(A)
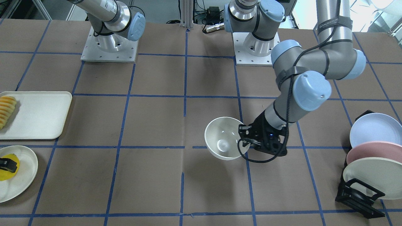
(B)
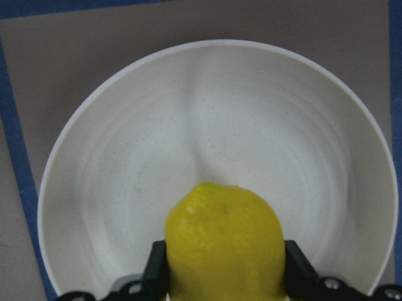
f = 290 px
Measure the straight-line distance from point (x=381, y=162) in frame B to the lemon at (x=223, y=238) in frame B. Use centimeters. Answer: 10.2 cm
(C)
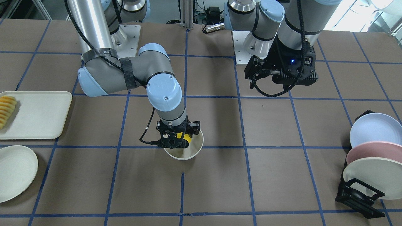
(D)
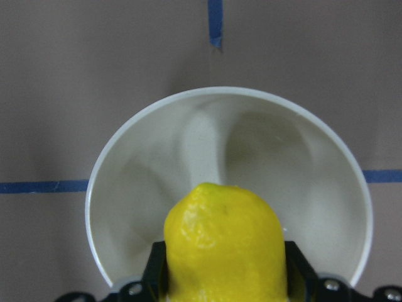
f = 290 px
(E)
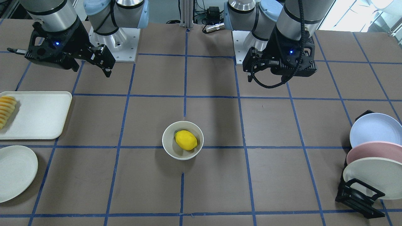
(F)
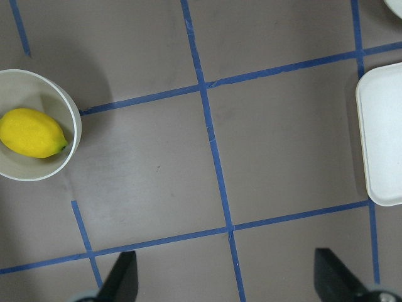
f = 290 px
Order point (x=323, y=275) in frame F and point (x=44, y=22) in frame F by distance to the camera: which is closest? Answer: point (x=323, y=275) in frame F
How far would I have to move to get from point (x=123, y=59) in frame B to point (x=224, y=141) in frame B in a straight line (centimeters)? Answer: 7.4 cm
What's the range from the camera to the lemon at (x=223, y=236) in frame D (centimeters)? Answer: 12.7 cm
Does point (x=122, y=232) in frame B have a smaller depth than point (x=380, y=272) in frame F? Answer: yes
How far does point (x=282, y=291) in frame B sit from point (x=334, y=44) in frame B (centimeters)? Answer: 13.9 cm
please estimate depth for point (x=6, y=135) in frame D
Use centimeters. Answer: 23.5 cm
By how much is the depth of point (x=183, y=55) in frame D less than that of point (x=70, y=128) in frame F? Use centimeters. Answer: 25.3 cm
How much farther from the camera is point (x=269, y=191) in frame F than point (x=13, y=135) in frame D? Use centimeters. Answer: 24.6 cm
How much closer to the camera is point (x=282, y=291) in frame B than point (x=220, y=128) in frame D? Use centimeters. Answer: 7.5 cm
